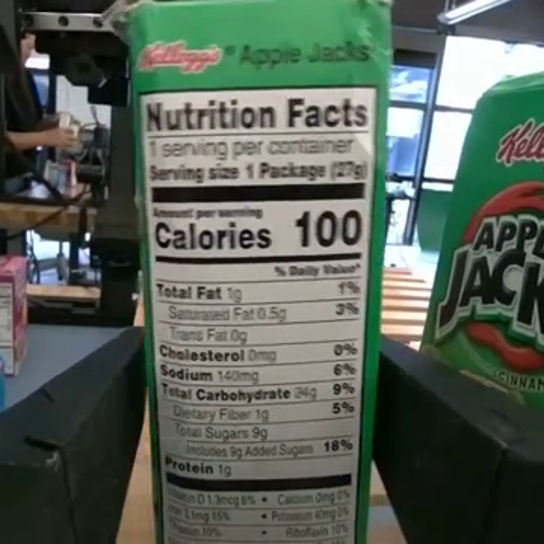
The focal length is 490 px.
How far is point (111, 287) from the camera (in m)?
0.706
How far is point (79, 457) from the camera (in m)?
0.062
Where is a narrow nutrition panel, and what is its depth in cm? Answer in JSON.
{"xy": [253, 395], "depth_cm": 8.3}
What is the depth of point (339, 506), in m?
0.088
